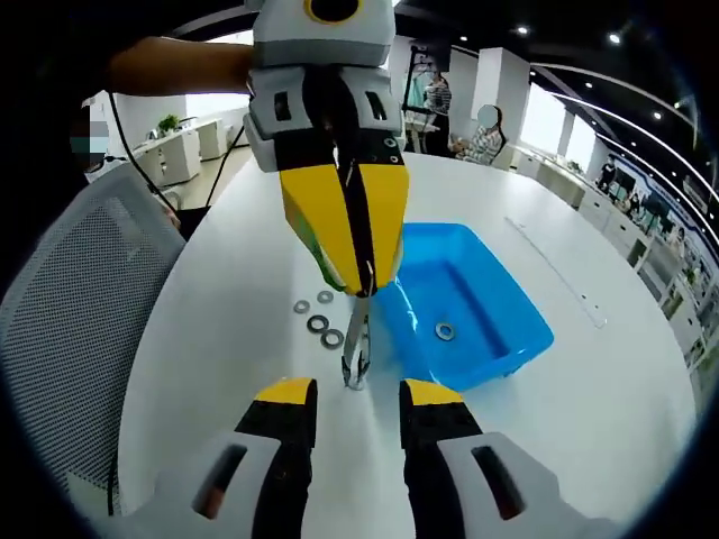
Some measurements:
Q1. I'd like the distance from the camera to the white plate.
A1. not in frame

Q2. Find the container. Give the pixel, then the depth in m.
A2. (494, 304), 0.209 m

